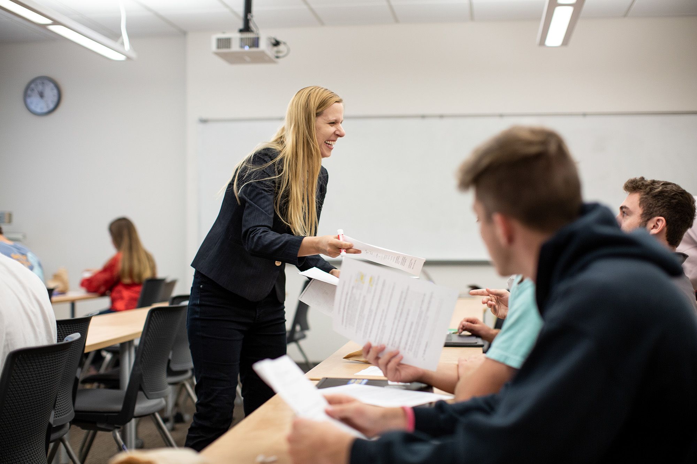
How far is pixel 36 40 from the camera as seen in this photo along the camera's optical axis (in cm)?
572

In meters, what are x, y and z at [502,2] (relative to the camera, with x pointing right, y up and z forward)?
(1.22, 1.82, 4.60)

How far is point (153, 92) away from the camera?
5.56 m

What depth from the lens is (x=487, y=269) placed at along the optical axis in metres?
5.02

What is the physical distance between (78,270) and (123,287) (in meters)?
1.65

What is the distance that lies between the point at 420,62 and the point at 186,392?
3334 millimetres

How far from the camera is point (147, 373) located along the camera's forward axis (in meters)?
2.51

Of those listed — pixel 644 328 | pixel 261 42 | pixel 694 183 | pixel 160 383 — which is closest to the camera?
pixel 644 328

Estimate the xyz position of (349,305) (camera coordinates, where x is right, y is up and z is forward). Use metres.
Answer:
(0.00, -0.14, 1.14)

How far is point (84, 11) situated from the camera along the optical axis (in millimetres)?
4934

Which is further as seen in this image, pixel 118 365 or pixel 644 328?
pixel 118 365

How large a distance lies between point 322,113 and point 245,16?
2527mm

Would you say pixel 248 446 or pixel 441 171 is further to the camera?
pixel 441 171

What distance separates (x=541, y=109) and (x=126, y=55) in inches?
132

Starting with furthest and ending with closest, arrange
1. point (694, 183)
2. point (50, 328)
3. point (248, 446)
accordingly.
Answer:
point (694, 183) > point (50, 328) > point (248, 446)

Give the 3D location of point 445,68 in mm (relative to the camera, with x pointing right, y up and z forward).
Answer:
(844, 1432, 5047)

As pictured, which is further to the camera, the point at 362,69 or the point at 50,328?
the point at 362,69

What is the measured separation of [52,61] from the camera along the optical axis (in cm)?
573

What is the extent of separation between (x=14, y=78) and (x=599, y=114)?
555cm

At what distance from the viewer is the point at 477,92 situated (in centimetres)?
500

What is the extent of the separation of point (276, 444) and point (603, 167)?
4.62 meters

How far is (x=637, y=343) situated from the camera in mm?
623

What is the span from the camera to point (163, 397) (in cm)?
266
